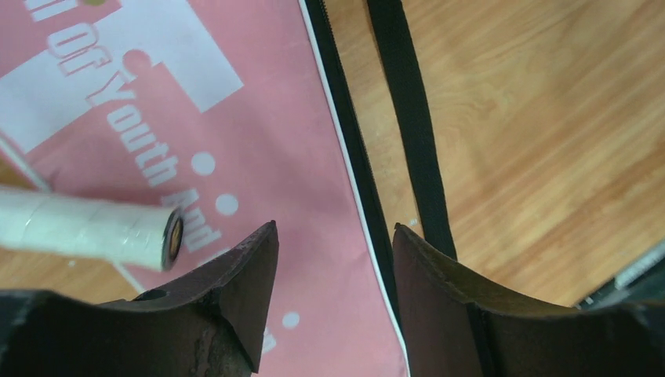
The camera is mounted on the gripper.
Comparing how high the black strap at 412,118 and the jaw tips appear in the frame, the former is higher.
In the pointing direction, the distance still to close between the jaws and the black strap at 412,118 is 7.6 cm.
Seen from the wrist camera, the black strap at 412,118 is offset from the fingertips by 4.4 cm right.
